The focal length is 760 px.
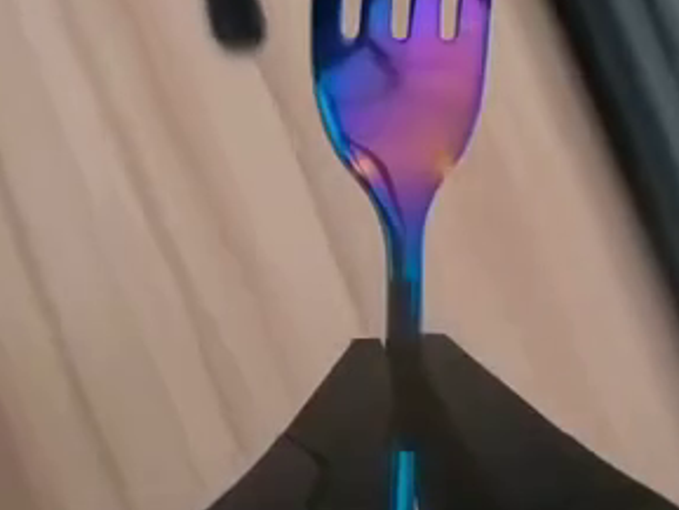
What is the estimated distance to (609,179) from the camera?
317mm

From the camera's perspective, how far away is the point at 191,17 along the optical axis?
256 mm

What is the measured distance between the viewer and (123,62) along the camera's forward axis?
0.806ft

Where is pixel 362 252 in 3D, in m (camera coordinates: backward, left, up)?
(-0.271, -0.008, 0.001)

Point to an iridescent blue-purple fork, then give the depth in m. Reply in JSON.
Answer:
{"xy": [402, 74], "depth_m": 0.103}

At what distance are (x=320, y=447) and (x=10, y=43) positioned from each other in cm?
20.8

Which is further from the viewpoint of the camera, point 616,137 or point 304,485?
point 616,137

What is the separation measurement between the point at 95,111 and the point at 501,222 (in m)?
0.154

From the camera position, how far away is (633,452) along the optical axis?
0.306m

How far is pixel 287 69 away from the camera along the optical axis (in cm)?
26.8

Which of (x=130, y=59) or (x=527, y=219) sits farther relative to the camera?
(x=527, y=219)

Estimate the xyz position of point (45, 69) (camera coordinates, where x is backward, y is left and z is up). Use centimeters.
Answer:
(-23.6, 9.3, 5.8)

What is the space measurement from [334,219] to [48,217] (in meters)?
0.095

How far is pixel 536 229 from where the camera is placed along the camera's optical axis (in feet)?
0.987

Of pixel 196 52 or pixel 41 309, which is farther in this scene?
pixel 196 52

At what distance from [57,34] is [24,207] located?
0.057 meters

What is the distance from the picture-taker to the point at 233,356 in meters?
0.248

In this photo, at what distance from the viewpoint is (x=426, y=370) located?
0.305 ft
